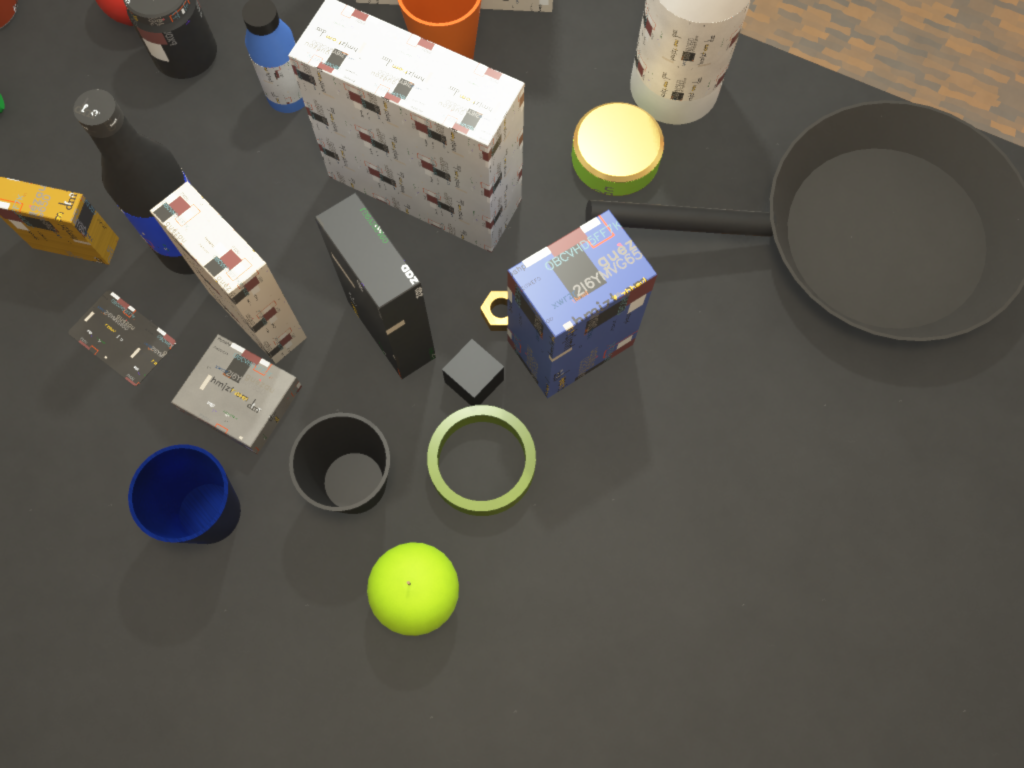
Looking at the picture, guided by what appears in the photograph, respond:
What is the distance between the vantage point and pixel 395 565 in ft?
2.632

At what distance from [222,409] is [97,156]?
0.304 meters

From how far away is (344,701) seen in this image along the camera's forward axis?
32.78 inches

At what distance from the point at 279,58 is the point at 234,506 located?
15.88 inches

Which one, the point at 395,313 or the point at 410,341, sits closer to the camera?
the point at 395,313

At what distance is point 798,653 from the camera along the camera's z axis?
845 millimetres

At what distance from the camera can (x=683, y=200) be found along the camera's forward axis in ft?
3.186

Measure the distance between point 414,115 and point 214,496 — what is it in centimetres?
36.7

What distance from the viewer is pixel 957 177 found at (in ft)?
3.187

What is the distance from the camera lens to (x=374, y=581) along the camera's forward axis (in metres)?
0.806

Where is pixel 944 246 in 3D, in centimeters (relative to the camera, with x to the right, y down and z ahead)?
(40.5, -12.9, 95.3)

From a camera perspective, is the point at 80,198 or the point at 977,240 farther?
the point at 977,240

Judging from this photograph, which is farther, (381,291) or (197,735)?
(197,735)

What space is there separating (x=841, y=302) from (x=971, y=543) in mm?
239

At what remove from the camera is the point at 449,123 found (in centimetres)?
77.6

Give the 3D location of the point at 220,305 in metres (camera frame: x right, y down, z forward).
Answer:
(-0.268, -0.072, 0.937)

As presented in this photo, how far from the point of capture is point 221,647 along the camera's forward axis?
84.5 centimetres
